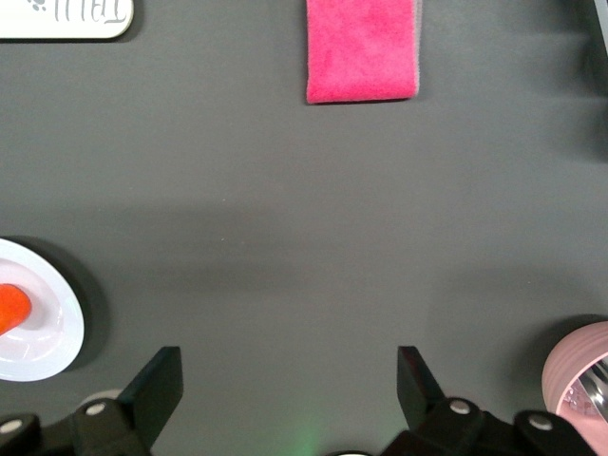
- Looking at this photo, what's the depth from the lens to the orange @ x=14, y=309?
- 47.9 cm
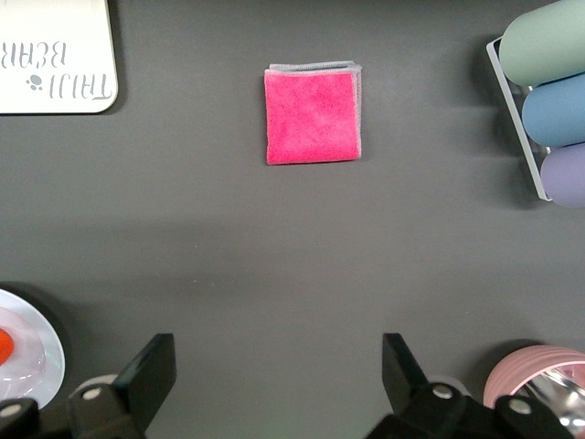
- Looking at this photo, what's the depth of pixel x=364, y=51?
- 43.9 cm
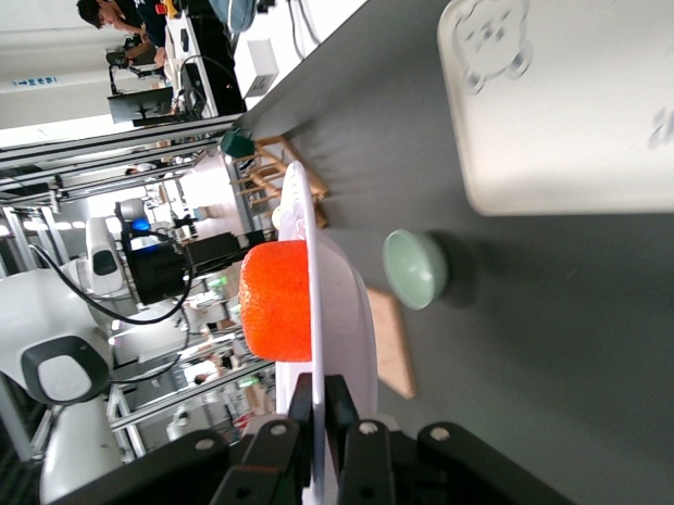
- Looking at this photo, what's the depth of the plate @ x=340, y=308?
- 17.1 cm
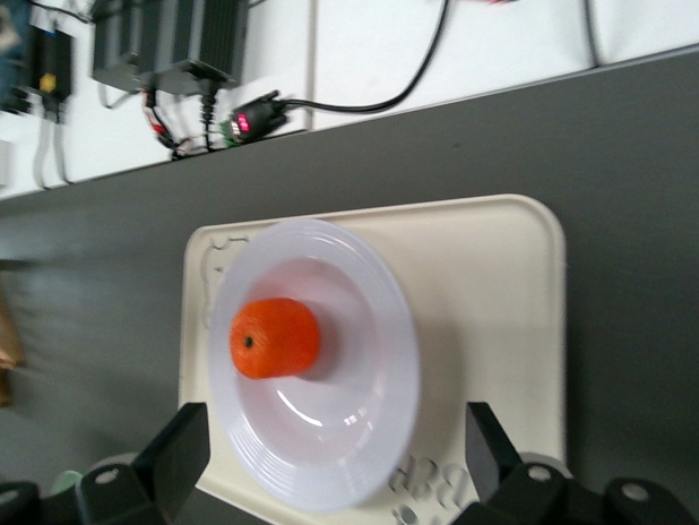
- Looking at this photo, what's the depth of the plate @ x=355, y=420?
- 34.6 cm
